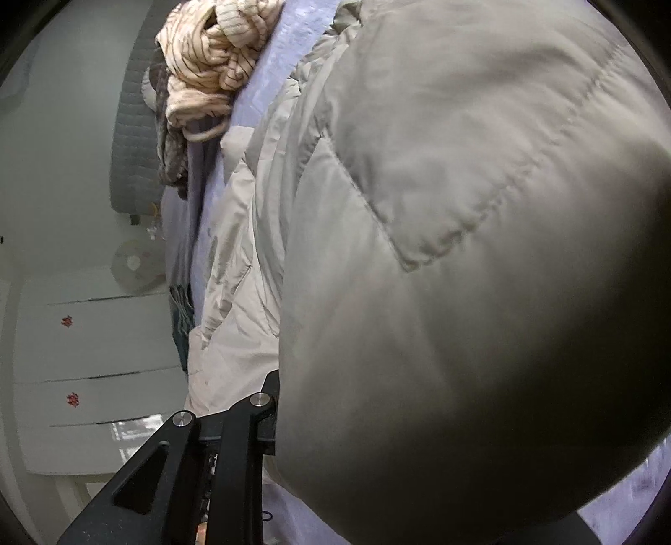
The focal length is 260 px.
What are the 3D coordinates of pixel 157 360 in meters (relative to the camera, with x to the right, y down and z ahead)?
(-1.196, 0.508, 1.473)

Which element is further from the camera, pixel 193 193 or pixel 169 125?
pixel 193 193

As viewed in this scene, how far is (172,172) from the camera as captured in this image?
0.523 m

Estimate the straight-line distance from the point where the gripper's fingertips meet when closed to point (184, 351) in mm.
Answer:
1061

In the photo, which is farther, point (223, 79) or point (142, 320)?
point (142, 320)

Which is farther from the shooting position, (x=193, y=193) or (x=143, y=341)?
(x=143, y=341)

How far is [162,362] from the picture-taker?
1493 mm

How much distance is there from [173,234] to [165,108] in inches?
31.67

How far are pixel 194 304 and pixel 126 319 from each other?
1.258 meters

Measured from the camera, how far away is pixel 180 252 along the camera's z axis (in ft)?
2.827

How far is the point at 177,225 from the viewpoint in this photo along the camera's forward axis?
39.68 inches

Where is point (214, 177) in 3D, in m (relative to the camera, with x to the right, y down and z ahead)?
(-0.296, -0.286, 0.583)

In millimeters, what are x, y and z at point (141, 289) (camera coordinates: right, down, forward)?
(-1602, 12, 1805)

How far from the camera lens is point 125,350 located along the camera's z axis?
1362mm

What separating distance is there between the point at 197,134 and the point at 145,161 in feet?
4.039

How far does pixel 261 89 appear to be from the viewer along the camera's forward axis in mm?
348

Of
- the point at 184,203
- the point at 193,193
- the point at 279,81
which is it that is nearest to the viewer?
the point at 279,81

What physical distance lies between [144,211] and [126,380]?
1208mm

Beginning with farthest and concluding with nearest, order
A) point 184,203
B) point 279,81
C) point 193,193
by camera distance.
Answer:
point 184,203 → point 193,193 → point 279,81

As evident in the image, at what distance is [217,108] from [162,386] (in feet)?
5.517

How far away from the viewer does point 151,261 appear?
1.876 m

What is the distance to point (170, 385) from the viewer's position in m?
1.428

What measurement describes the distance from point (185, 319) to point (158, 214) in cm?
120.2

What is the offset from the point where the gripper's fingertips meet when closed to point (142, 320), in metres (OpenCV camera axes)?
(-1.407, 0.215, 1.453)

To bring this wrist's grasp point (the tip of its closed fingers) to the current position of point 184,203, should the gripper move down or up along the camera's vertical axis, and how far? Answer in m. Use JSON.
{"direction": "up", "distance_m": 0.368}

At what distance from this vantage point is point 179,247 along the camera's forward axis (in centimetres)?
86.5
